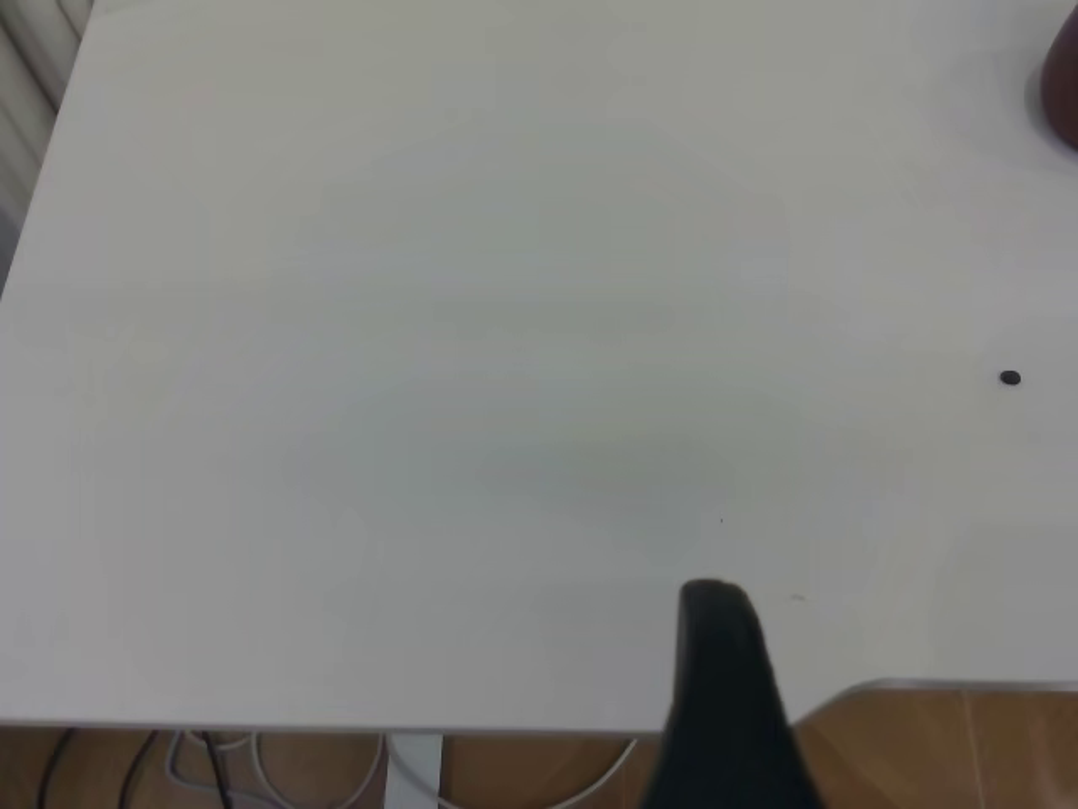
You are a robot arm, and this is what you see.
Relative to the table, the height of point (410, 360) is 0 millimeters.
